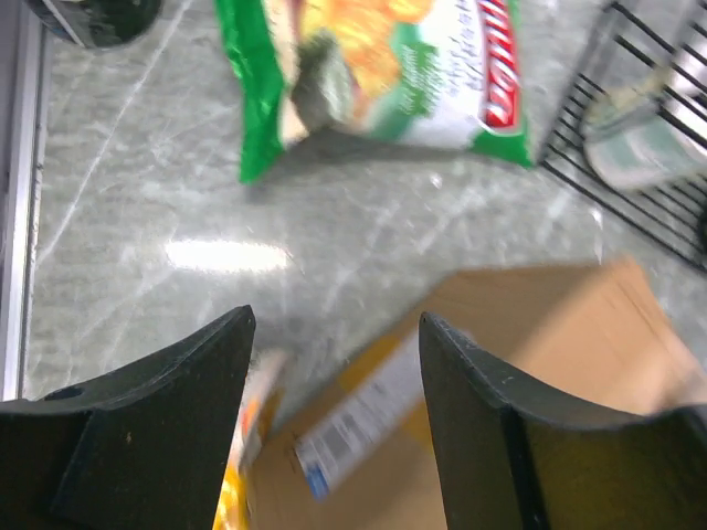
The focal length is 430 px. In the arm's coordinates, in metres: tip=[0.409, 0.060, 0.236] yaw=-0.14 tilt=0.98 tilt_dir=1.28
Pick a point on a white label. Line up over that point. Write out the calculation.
White label: pixel (361, 420)
Going straight down, the gripper lands at: (288, 308)
Error right in the image ≈ 0.039 m
Error up in the image ≈ -0.067 m
Image right, in the arm's axes = (cos(yaw), sin(yaw)) = (cos(-0.14), sin(-0.14)) = (0.990, -0.140)
Image up, in the arm's axes = (-sin(yaw), cos(yaw)) = (0.140, 0.990)
Move = error right × image right + error up × image up = 0.039 × (0.990, -0.140) + (-0.067) × (0.140, 0.990) = (0.029, -0.072) m
Target = tip + move = (0.409, 0.060) + (0.029, -0.072) = (0.438, -0.012) m
Distance to move = √(0.029² + (-0.072)²) = 0.078 m
Lined up already (within 0.02 m)? 0.078 ≥ 0.02, so no
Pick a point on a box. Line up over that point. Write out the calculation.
Box: pixel (349, 466)
Going straight down, the gripper lands at: (288, 308)
Error right in the image ≈ 0.026 m
Error up in the image ≈ -0.084 m
Image right, in the arm's axes = (cos(yaw), sin(yaw)) = (cos(-0.14), sin(-0.14)) = (0.990, -0.140)
Image up, in the arm's axes = (-sin(yaw), cos(yaw)) = (0.140, 0.990)
Move = error right × image right + error up × image up = 0.026 × (0.990, -0.140) + (-0.084) × (0.140, 0.990) = (0.014, -0.087) m
Target = tip + move = (0.409, 0.060) + (0.014, -0.087) = (0.423, -0.027) m
Distance to move = √(0.014² + (-0.087)²) = 0.088 m
Lined up already (within 0.02 m)? 0.088 ≥ 0.02, so no
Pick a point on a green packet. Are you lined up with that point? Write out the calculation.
Green packet: pixel (413, 72)
Going straight down, the gripper lands at: (288, 308)
Error right in the image ≈ 0.073 m
Error up in the image ≈ 0.163 m
Image right, in the arm's axes = (cos(yaw), sin(yaw)) = (cos(-0.14), sin(-0.14)) = (0.990, -0.140)
Image up, in the arm's axes = (-sin(yaw), cos(yaw)) = (0.140, 0.990)
Move = error right × image right + error up × image up = 0.073 × (0.990, -0.140) + 0.163 × (0.140, 0.990) = (0.095, 0.151) m
Target = tip + move = (0.409, 0.060) + (0.095, 0.151) = (0.504, 0.211) m
Distance to move = √(0.095² + 0.151²) = 0.178 m
Lined up (within 0.02 m)? 0.178 ≥ 0.02, so no
